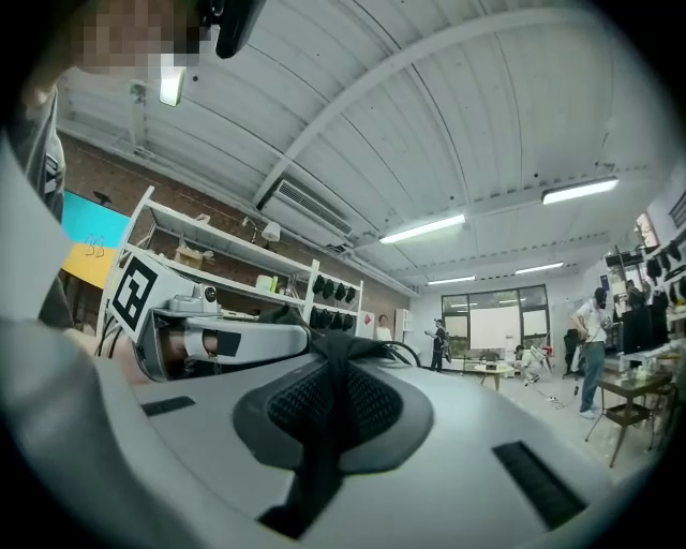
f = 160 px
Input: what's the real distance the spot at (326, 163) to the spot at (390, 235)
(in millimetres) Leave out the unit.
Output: 1318
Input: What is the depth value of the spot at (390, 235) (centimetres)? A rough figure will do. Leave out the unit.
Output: 231
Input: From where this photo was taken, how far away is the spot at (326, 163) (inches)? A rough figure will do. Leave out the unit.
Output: 69
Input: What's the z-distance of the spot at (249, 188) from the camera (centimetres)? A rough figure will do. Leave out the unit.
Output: 218
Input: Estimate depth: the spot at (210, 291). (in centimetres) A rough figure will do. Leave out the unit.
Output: 15
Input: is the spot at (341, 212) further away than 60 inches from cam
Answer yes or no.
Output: yes
